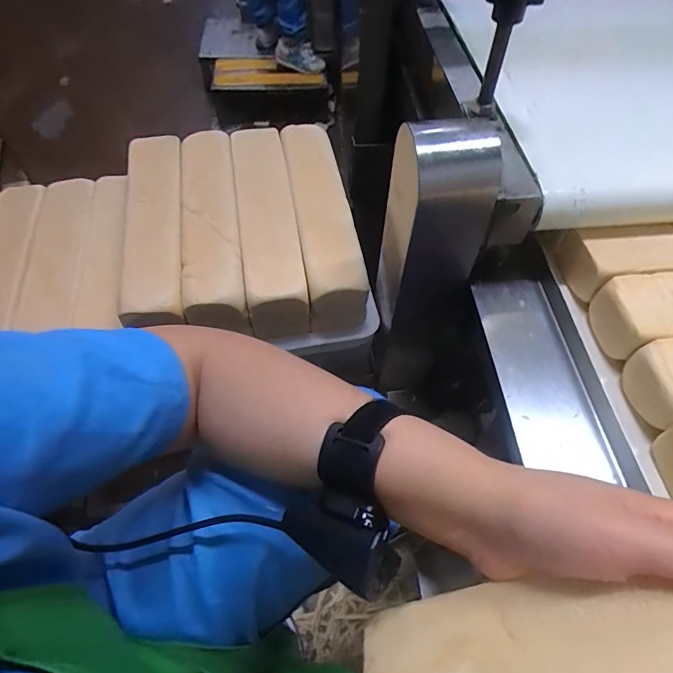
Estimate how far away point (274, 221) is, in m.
0.627
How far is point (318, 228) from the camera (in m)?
0.634
